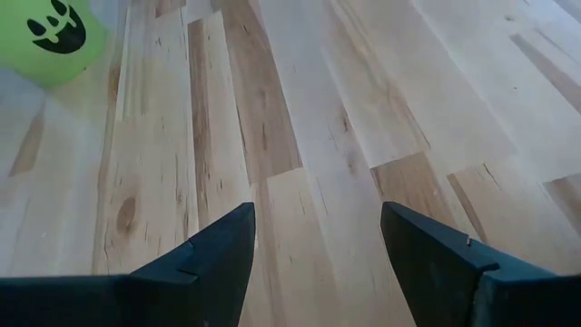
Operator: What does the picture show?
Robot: A gripper's two dark fingers are above a light wooden surface, with a green object bearing a black face at the upper left.
Operator: How far away does the lime green bucket located at x=54, y=33 sit from the point where this was shot? (Unit: centimeters)
Robot: About 30.9 centimetres.
Operator: Give the depth of the spot at x=561, y=149 relative to the camera. (Unit: centimeters)
Robot: I'd estimate 17.7 centimetres.
Operator: Give me the range from the camera to the spot at x=485, y=206. (Unit: centimeters)
Robot: I'd estimate 17.4 centimetres.
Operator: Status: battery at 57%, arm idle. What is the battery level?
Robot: The battery is at 57%.
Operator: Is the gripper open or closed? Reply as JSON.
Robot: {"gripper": "open"}
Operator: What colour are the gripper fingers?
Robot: Black
Operator: camera to the spot at x=329, y=165 distance pls
(Unit: centimeters)
Robot: 21.3 centimetres, roughly.
